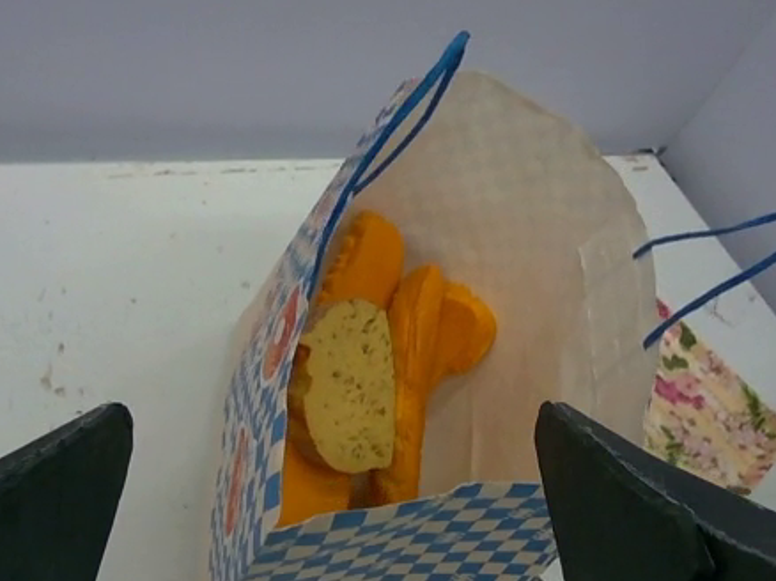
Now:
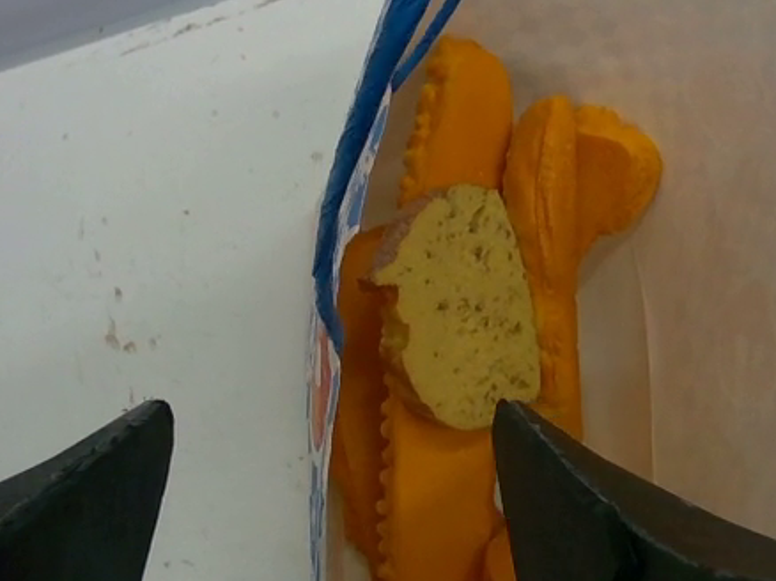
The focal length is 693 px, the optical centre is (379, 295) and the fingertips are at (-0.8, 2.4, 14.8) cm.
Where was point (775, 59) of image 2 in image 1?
[566, 263]
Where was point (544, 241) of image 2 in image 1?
[410, 357]
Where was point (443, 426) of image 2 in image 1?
[320, 458]
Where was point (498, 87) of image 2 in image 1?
[396, 250]
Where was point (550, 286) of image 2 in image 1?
[409, 388]
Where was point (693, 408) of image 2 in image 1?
[497, 492]
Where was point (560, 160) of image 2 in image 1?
[430, 303]
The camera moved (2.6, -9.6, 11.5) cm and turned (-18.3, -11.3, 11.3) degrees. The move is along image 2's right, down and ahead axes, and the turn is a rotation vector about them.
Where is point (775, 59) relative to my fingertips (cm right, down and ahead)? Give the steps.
Match in image 1: (566, 263)
Lens distortion: small
With the camera's turn undone = (566, 263) rotated by (18.3, 11.3, -11.3) degrees = (710, -41)
Parallax in y = -41 - 59 = -100 px
Pixels from centre = -41 - 295 = -336 px
Depth = (focal length * move down - pixels from centre * move ahead) / parallax = (693 * (-9.6) - (-336) * 11.5) / (-100) = (-6652.8 - (-3864)) / (-100) = -2788.8 / (-100) = 27.9 cm
Right of the camera ≈ 16.1 cm
Down from the camera ≈ -9.7 cm
Offset = (right, down, depth) - fingertips = (16.1, -9.7, 27.9) - (-0.8, 2.4, 14.8) = (16.9, -12.1, 13.1) cm
Between the fingers? no
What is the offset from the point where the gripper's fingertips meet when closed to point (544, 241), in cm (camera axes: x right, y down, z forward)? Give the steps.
Match in image 1: (410, 357)
Lens distortion: small
With the camera's turn undone = (410, 357) rotated by (18.3, 11.3, -11.3) degrees = (542, 110)
Parallax in y = 110 - 241 = -131 px
Pixels from centre = 110 - 295 = -185 px
Depth = (focal length * move down - pixels from centre * move ahead) / parallax = (693 * (-9.6) - (-185) * 11.5) / (-131) = (-6652.8 - (-2127.5)) / (-131) = -4525.3 / (-131) = 34.5 cm
Right of the camera = (x - centre x) * depth / focal length = (544 - 379) * 34.5 / 693 = 8.2 cm
Down from the camera = (y - centre y) * depth / focal length = (241 - 295) * 34.5 / 693 = -2.7 cm
Offset = (right, down, depth) - fingertips = (8.2, -2.7, 34.5) - (-0.8, 2.4, 14.8) = (9.0, -5.1, 19.7) cm
Between the fingers? no
